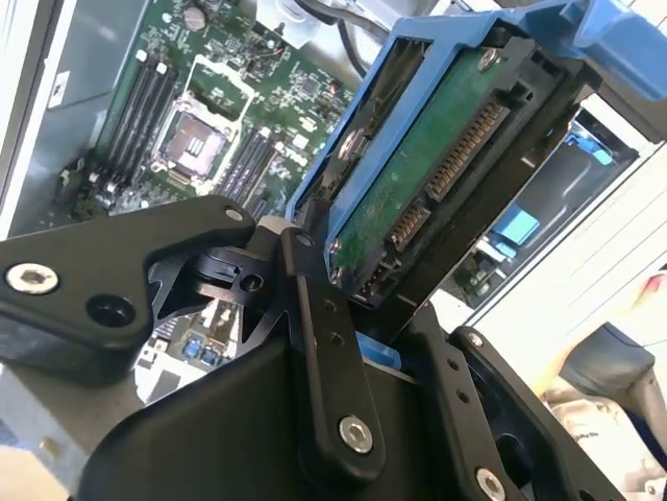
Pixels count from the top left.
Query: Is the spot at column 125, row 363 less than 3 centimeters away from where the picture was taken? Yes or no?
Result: No.
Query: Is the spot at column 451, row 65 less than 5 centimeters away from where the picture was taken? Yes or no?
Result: No.
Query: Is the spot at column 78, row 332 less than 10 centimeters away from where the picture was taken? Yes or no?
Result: Yes.
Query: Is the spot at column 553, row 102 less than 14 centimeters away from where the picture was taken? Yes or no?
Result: Yes.
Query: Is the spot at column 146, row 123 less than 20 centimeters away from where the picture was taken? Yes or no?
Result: No.
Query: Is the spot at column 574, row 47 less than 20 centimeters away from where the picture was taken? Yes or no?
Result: Yes.
